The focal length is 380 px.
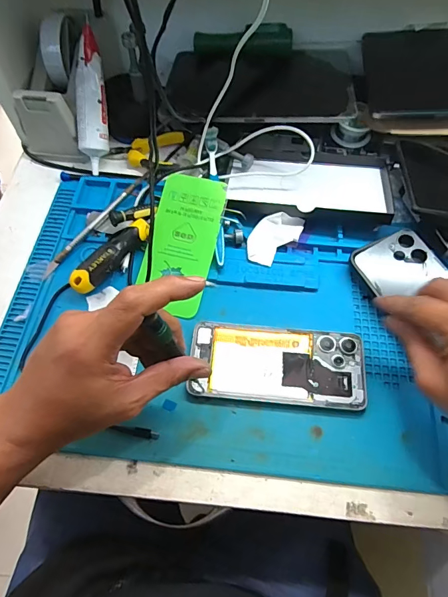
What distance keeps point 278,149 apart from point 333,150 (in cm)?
7.8

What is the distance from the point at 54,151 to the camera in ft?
1.631

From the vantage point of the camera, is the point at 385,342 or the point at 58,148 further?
the point at 58,148

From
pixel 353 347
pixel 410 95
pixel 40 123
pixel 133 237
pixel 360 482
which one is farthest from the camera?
pixel 410 95

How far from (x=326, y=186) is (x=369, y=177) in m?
0.060

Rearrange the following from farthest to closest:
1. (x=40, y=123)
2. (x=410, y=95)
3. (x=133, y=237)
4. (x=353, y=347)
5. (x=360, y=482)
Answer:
(x=410, y=95) > (x=40, y=123) > (x=133, y=237) > (x=353, y=347) > (x=360, y=482)

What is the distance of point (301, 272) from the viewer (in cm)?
41.9

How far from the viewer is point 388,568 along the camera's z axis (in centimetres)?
90.5

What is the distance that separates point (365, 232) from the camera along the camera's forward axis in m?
0.438

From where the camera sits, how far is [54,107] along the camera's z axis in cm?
44.7

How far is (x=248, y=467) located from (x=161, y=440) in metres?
0.081

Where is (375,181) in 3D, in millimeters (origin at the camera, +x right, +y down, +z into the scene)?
(190, -147, 478)

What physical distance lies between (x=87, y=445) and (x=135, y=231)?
220 millimetres

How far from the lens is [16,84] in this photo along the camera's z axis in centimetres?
46.3

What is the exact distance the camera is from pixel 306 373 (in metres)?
0.364

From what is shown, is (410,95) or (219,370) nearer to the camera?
(219,370)

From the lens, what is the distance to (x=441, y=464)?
1.085 ft

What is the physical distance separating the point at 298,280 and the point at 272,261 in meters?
0.036

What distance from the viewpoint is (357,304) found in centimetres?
40.7

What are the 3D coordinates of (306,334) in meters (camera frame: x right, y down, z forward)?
(0.082, 0.035, 0.382)

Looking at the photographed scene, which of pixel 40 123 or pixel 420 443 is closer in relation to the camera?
pixel 420 443

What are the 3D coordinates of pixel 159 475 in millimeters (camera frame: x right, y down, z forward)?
(-56, 155, 334)

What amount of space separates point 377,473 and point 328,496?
0.048 m
